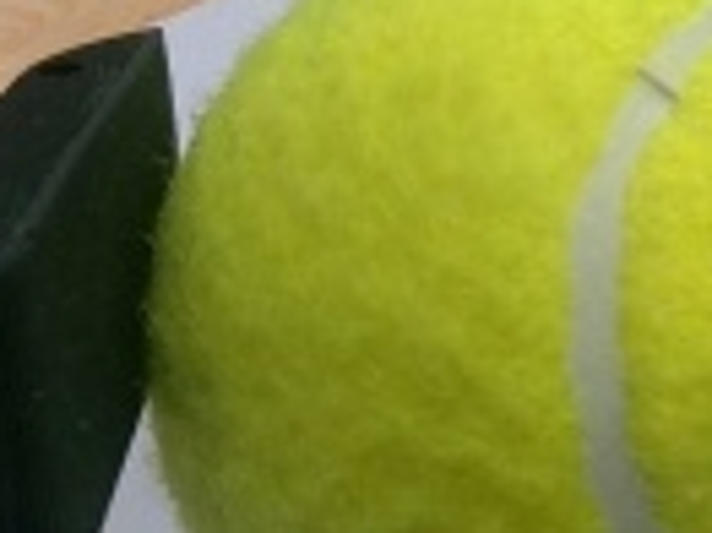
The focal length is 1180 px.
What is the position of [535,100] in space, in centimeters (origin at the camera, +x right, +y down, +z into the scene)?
(1.0, -0.9, 6.1)

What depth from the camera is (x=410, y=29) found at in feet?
0.217

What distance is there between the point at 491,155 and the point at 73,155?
0.037m

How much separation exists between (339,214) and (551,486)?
0.018m

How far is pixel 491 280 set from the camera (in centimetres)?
6.0

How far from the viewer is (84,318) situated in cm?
8.7

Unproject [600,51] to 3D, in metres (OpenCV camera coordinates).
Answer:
(0.013, -0.012, 0.062)

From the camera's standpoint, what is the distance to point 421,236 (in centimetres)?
6.2

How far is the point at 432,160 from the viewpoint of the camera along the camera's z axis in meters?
0.062

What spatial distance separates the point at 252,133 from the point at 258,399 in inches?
0.62

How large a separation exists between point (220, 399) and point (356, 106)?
0.068ft

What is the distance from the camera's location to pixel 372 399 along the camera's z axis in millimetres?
65

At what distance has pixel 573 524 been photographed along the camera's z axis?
63 millimetres

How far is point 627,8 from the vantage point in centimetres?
6.4

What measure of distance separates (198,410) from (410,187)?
0.079ft

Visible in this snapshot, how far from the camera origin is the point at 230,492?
76mm

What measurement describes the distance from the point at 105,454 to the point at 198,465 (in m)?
0.014

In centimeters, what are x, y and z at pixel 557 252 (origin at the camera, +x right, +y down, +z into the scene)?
(1.0, -0.1, 5.9)
